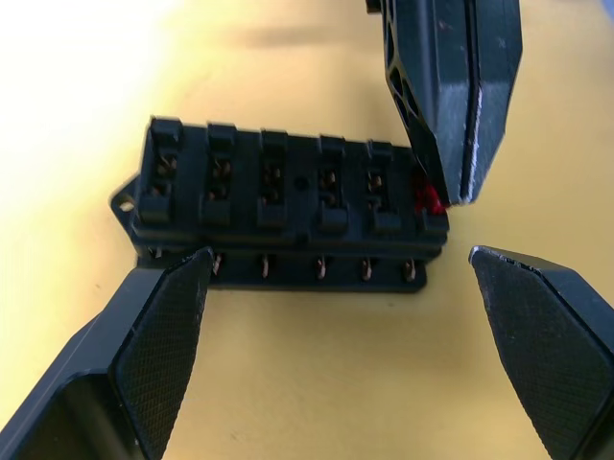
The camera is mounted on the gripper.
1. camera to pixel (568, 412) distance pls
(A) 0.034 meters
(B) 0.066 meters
(B)
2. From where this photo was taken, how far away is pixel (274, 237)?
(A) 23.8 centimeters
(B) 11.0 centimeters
(B)
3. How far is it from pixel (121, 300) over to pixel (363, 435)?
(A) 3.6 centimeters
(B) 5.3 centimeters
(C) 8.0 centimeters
(C)
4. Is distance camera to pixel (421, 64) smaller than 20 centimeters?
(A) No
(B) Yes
(B)
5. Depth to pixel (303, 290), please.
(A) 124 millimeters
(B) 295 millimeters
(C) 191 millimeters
(A)
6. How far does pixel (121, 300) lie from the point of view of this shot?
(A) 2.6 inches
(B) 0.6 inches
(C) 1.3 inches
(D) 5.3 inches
(A)
